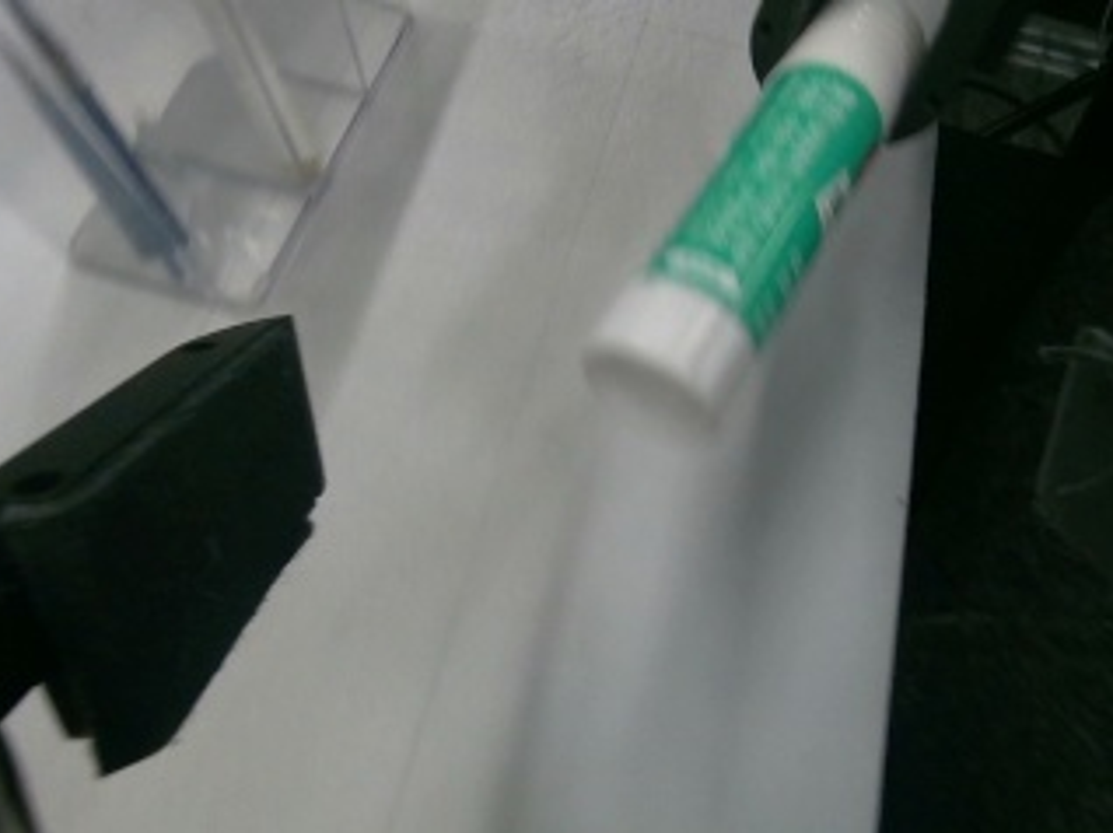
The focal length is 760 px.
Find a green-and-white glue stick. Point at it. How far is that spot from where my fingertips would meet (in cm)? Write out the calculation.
Where the fingertips would meet: pixel (663, 387), depth ≈ 10.8 cm
Green-and-white glue stick: pixel (677, 341), depth ≈ 11.2 cm
Ahead = object depth - fingertip depth = 11.2 - 10.8 = 0.4 cm
Right of the fingertips ≈ 0.2 cm
Down from the fingertips ≈ -0.7 cm
Distance = √(ahead² + right² + down²) = √(0.4² + 0.2² + (-0.7)²) = 0.8 cm
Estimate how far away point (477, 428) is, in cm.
20.5
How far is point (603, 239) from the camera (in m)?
0.232
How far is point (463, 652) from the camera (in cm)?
18.3
